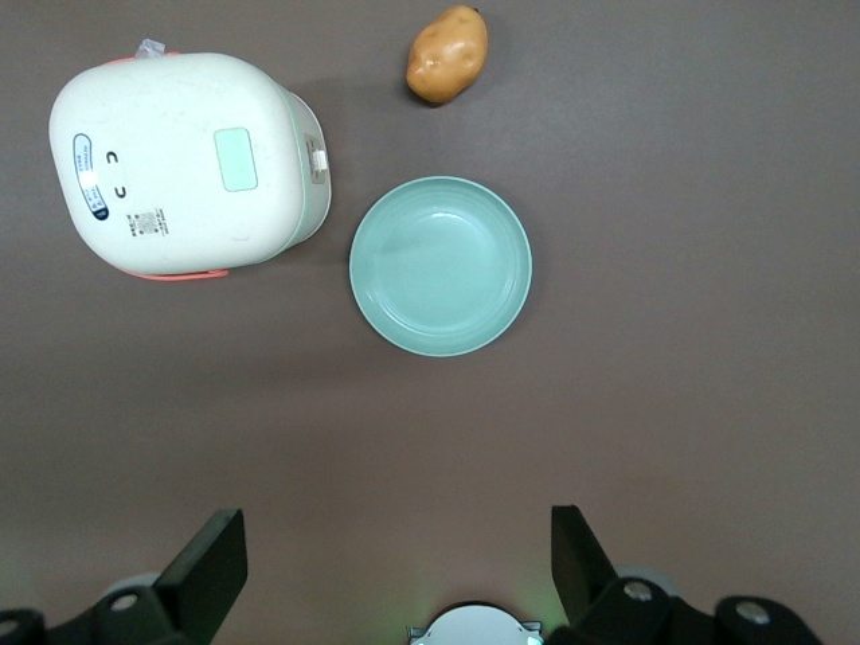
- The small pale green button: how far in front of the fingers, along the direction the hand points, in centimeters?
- about 24.7 cm
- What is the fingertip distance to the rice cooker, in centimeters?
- about 33.3 cm
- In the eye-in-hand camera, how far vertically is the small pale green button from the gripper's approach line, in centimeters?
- up 15.7 cm
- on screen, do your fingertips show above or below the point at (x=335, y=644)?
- above
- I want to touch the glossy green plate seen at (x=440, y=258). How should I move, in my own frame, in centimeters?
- right 1.2 cm / up 7.1 cm / forward 43.8 cm
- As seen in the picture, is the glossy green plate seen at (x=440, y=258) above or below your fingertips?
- above
